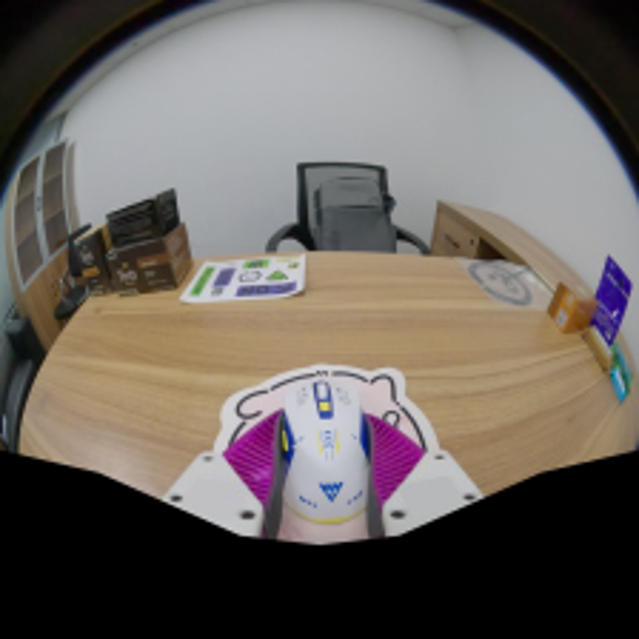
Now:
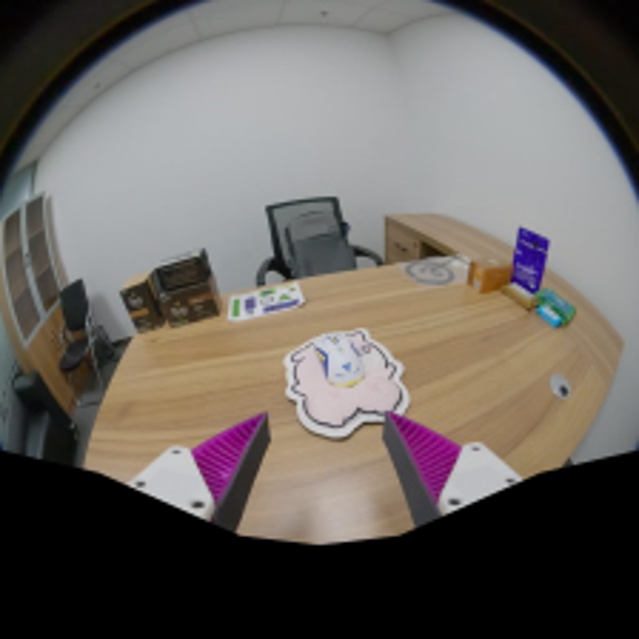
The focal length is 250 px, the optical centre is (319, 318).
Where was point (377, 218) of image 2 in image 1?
[430, 202]
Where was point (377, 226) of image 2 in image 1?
[428, 210]
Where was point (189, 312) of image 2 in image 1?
[138, 278]
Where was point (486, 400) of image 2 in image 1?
hidden
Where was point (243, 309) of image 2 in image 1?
[211, 285]
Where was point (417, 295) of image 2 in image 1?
[489, 316]
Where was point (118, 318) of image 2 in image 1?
hidden
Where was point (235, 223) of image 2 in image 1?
[262, 181]
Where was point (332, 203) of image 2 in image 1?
[378, 173]
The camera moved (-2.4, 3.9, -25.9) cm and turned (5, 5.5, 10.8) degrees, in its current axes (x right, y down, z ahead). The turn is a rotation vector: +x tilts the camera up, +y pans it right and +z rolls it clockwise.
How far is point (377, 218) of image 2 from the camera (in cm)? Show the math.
In image 1: (430, 202)
Lens distortion: too large to triangulate
Depth by eye: about 177.7 cm
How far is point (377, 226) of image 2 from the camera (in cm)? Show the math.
In image 1: (428, 210)
Lens distortion: too large to triangulate
Depth by eye: about 181.5 cm
